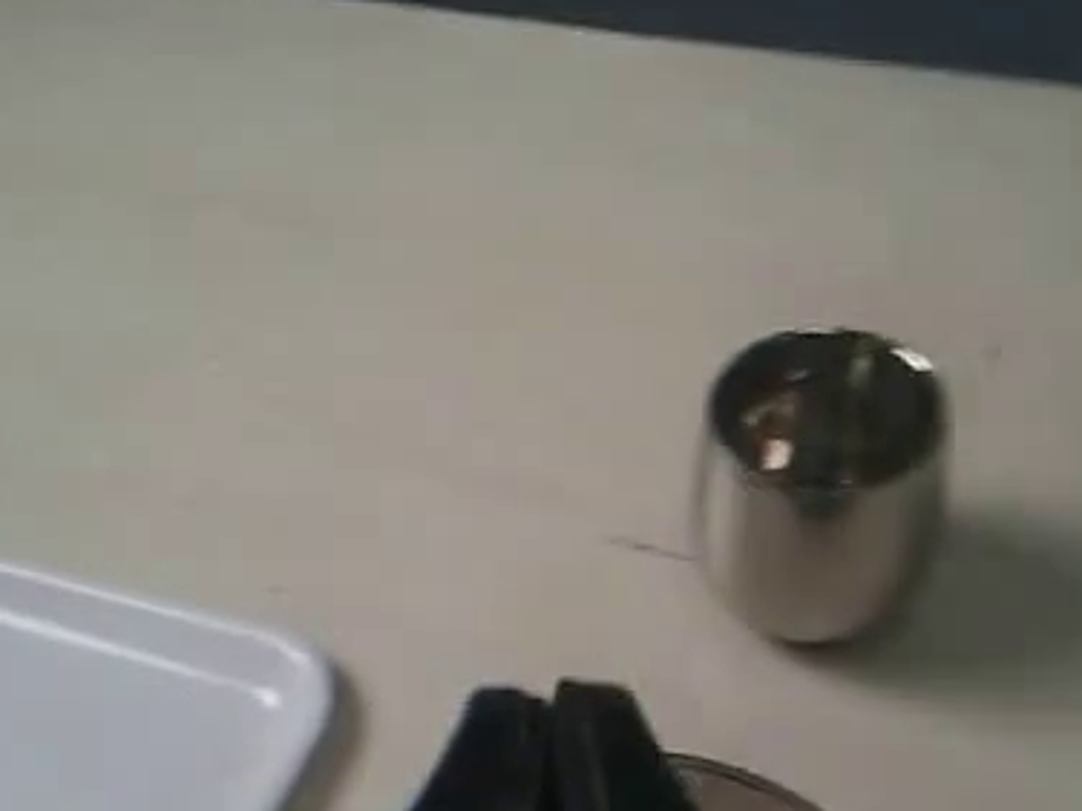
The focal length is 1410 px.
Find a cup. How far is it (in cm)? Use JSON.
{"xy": [824, 455], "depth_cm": 41.0}
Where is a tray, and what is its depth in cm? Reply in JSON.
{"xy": [87, 754], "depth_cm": 41.6}
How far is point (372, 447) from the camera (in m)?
0.501
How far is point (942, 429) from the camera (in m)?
0.379
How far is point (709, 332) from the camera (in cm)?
52.7
